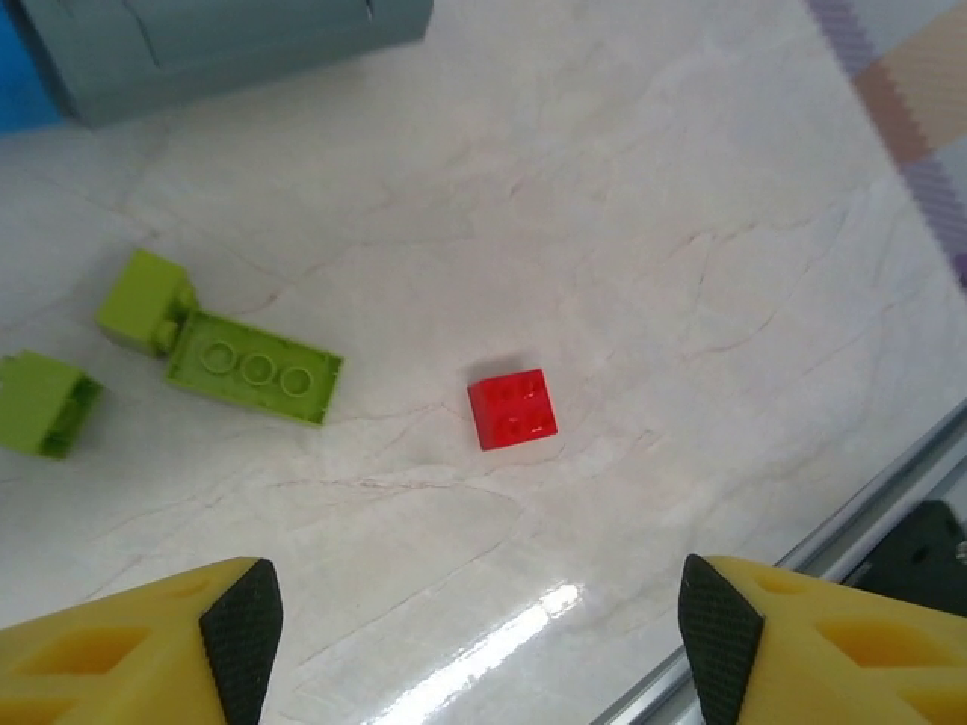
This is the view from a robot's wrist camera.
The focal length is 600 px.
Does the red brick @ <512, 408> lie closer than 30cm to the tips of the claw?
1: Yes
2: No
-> 1: Yes
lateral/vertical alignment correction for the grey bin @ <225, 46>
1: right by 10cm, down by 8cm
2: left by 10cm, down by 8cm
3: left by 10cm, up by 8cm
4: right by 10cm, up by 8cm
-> 3: left by 10cm, up by 8cm
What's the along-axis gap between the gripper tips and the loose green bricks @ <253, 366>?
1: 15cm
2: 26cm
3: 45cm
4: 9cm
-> 1: 15cm
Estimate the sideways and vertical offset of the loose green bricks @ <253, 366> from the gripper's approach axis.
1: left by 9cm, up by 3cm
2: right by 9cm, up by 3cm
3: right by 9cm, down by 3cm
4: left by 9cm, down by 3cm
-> 4: left by 9cm, down by 3cm
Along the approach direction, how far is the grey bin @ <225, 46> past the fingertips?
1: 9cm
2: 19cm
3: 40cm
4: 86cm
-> 2: 19cm
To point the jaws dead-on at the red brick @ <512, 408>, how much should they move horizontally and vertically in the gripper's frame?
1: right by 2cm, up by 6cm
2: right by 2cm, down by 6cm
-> 2: right by 2cm, down by 6cm
